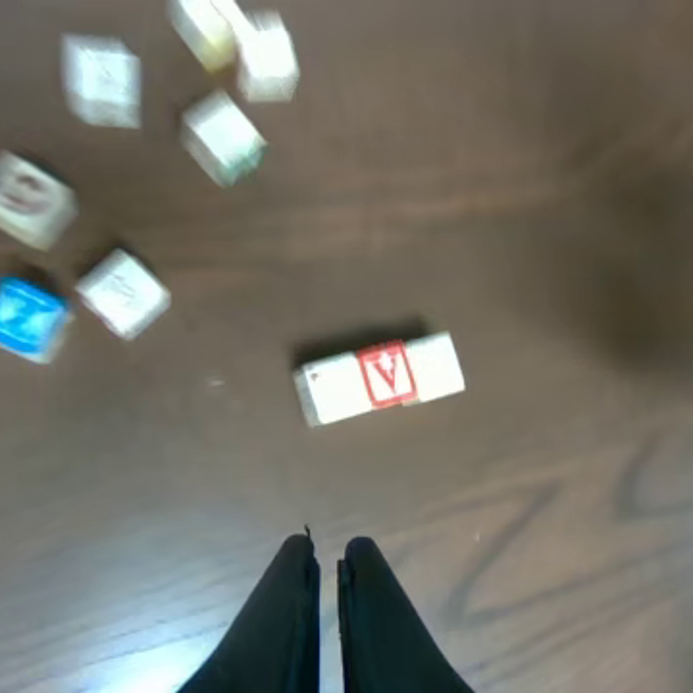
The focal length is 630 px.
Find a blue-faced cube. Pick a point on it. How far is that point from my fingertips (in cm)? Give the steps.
Where the fingertips would meet: at (324, 569), depth ≈ 9.5 cm
Blue-faced cube: at (18, 316), depth ≈ 30.4 cm
Forward = object depth − fingertip depth = 30.4 − 9.5 = 20.9 cm
Right of the fingertips ≈ -15.2 cm
Down from the fingertips ≈ -4.9 cm
Straight-line distance = √(forward² + right² + down²) = √(20.9² + (-15.2)² + (-4.9)²) = 26.3 cm
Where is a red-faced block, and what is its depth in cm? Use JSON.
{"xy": [385, 376], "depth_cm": 35.0}
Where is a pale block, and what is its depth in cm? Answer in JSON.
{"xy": [330, 391], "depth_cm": 34.0}
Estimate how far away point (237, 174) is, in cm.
37.9
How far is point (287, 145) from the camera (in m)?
0.39
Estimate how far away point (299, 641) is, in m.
0.07
